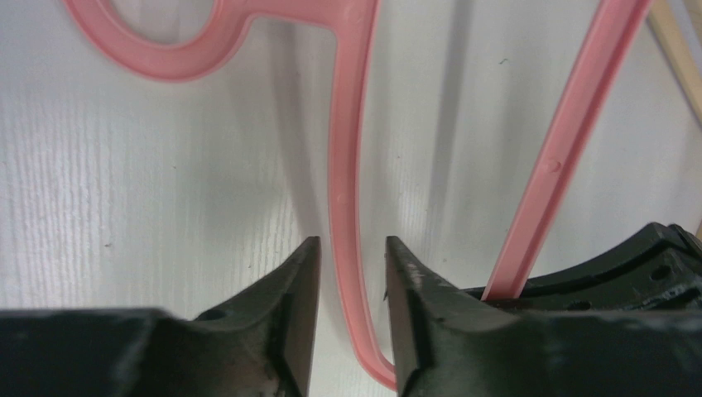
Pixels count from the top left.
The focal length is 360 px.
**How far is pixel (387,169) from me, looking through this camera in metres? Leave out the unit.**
0.236

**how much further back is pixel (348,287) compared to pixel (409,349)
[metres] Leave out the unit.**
0.118

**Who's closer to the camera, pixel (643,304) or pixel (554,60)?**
pixel (643,304)

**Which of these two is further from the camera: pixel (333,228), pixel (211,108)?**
pixel (333,228)

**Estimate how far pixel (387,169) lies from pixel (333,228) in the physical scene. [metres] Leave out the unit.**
0.057

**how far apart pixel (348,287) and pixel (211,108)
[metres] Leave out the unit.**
0.125

